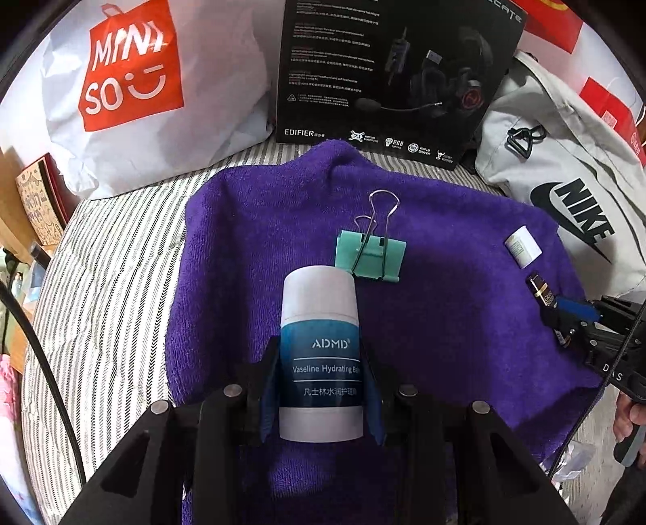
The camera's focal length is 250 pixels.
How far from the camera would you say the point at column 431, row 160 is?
23.8 cm
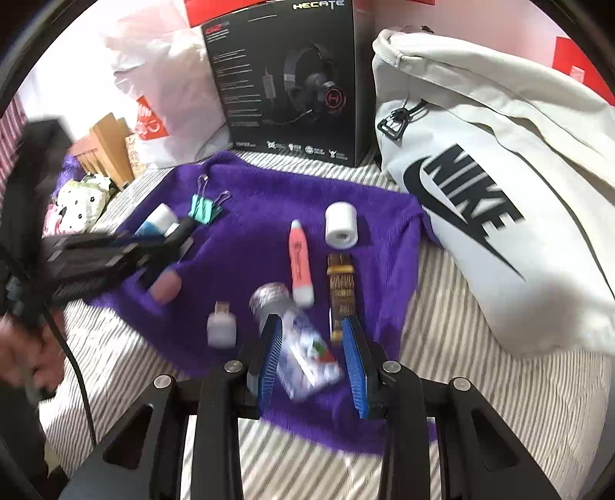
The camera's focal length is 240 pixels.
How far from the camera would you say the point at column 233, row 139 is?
33.9 cm
